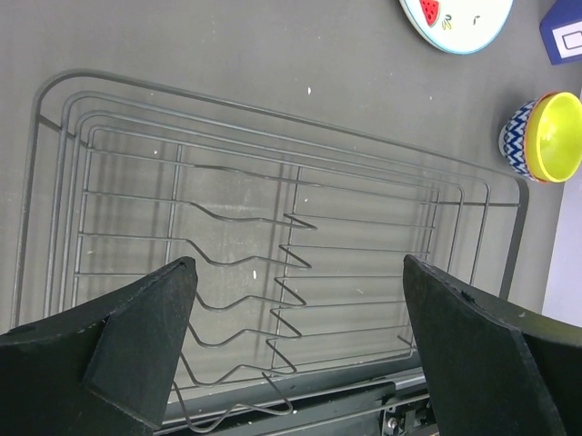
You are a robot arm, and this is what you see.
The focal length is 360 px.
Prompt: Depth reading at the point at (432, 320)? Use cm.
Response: Around 11.5 centimetres.

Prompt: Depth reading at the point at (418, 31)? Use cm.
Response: Around 38.2 centimetres.

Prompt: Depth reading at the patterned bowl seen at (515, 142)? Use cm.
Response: Around 45.5 centimetres.

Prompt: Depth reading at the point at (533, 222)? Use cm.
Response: Around 57.2 centimetres.

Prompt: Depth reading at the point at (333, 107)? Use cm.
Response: Around 36.0 centimetres.

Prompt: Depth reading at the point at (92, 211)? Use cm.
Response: Around 27.1 centimetres.

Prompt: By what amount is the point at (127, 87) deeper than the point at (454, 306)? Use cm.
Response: About 17.2 centimetres further away.

